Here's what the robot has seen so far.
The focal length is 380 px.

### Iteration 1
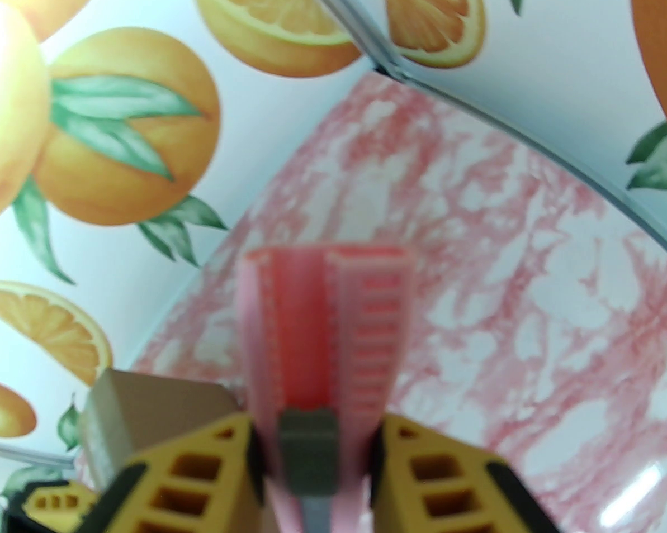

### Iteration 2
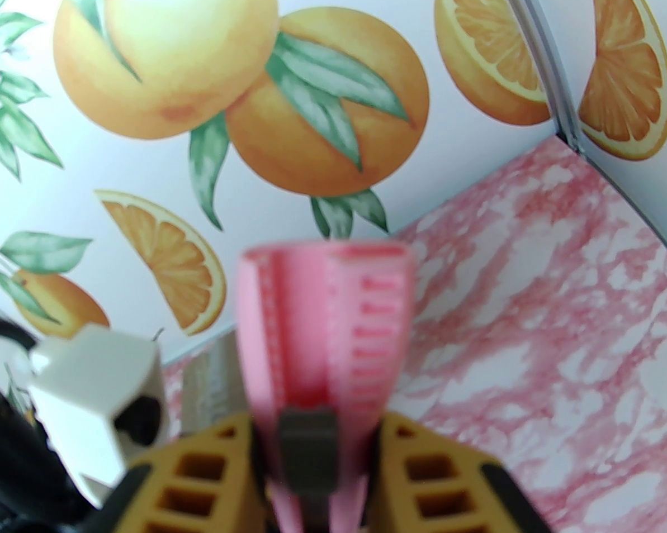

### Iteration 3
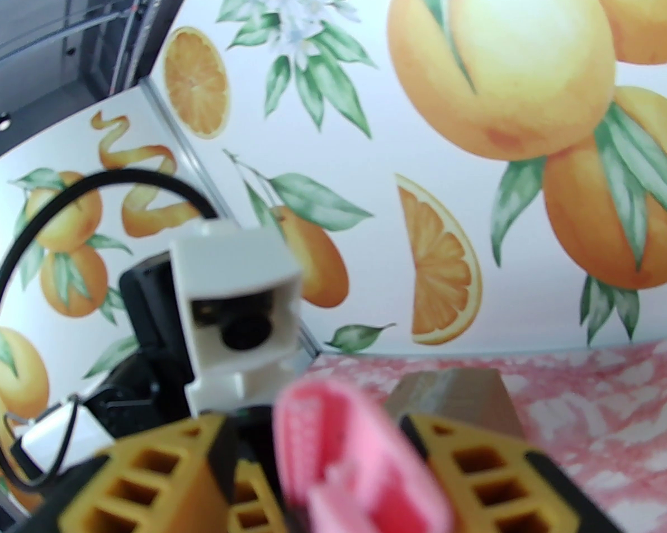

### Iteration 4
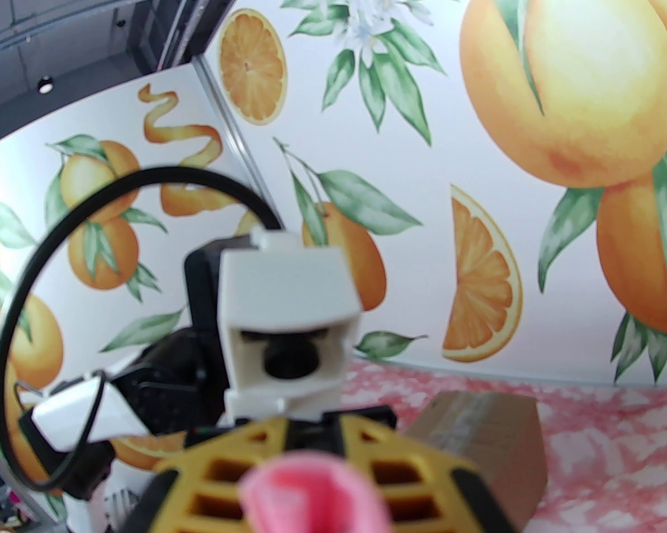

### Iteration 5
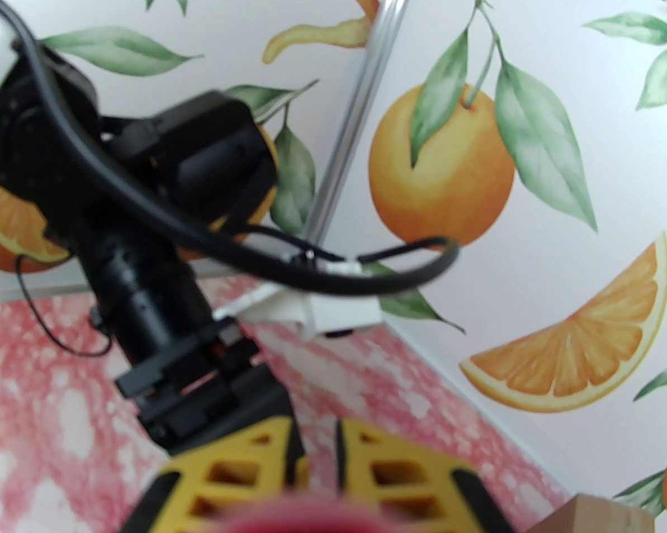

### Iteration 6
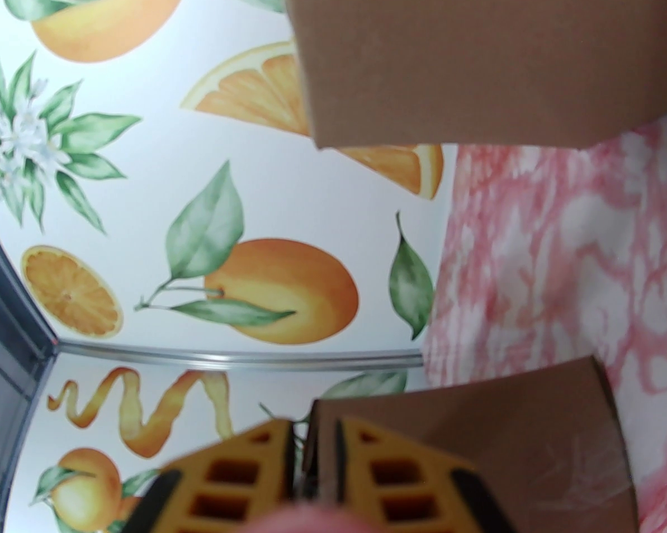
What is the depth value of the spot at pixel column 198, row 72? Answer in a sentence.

From the viewpoint of this photo, the spot at pixel column 198, row 72 is 15.6 inches away.

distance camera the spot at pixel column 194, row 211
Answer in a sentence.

From the viewpoint of this photo, the spot at pixel column 194, row 211 is 21.3 inches away.

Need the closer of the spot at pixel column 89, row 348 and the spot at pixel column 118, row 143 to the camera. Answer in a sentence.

Of the two, the spot at pixel column 89, row 348 and the spot at pixel column 118, row 143, the one nearest the camera is the spot at pixel column 118, row 143.

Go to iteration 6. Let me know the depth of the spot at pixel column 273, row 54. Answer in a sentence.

From the lens, the spot at pixel column 273, row 54 is about 15.3 inches away.

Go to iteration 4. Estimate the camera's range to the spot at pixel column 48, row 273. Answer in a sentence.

The image puts the spot at pixel column 48, row 273 at a depth of 26.1 inches.

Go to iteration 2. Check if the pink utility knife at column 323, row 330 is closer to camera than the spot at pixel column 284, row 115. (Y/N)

Y

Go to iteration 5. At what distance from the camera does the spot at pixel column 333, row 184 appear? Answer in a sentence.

Relative to the camera, the spot at pixel column 333, row 184 sits at a depth of 27.8 inches.

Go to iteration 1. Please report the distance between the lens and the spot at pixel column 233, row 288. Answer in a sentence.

From where the picture was taken, the spot at pixel column 233, row 288 is about 19.3 inches away.

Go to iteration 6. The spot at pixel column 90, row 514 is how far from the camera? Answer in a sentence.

The distance from the camera to the spot at pixel column 90, row 514 is 19.1 inches.

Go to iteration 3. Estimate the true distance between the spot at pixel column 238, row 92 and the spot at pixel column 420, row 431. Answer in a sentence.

A straight line from the spot at pixel column 238, row 92 to the spot at pixel column 420, row 431 would be 29.8 inches long.

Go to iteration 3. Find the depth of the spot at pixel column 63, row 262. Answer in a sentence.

The depth of the spot at pixel column 63, row 262 is 27.8 inches.

